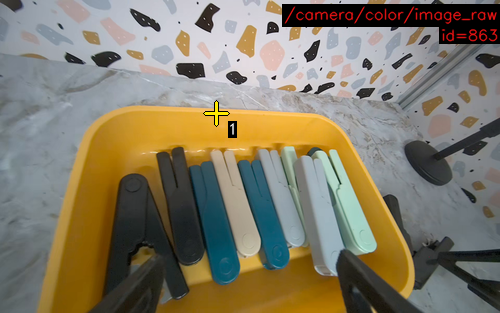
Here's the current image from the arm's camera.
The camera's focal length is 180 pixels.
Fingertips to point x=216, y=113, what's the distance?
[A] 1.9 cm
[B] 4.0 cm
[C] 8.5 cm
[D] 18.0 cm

[D] 18.0 cm

